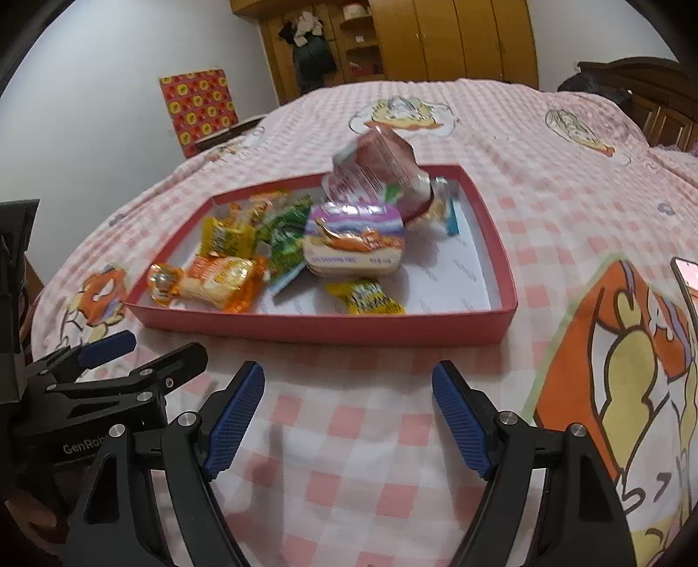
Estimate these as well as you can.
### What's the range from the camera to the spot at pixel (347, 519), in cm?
I'd estimate 8.9 centimetres.

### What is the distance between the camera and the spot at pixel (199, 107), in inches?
Around 63.6 inches.

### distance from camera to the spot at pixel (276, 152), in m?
That's 0.484 metres.

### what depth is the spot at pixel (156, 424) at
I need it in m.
0.074 metres or so.

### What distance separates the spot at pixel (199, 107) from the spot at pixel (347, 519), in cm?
I get 262.3 centimetres.

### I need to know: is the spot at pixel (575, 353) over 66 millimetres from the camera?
yes

